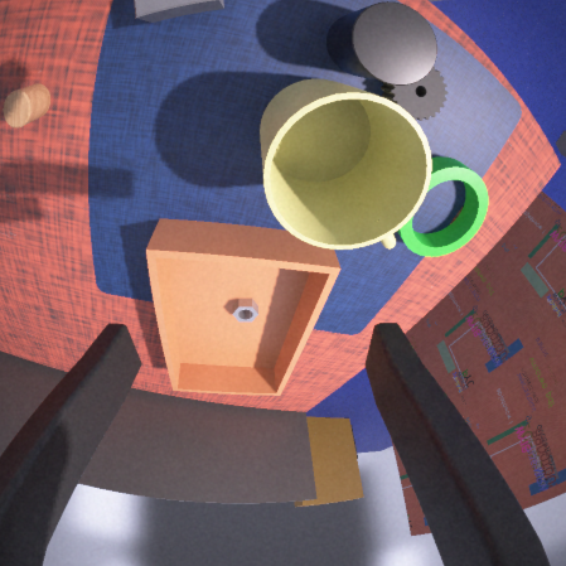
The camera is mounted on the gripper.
The range from the camera to the tray located at (213,296) is 31.3 cm.
The nut located at (245,304) is farther from the camera than the gear located at (424,98) by 14.8 cm.
Given pixel (324,226) and the cylinder located at (383,44), the farther one from the lens is pixel (324,226).
Between the block located at (183,3) and the mug located at (342,164), the nearer to the camera turns out to be the block.
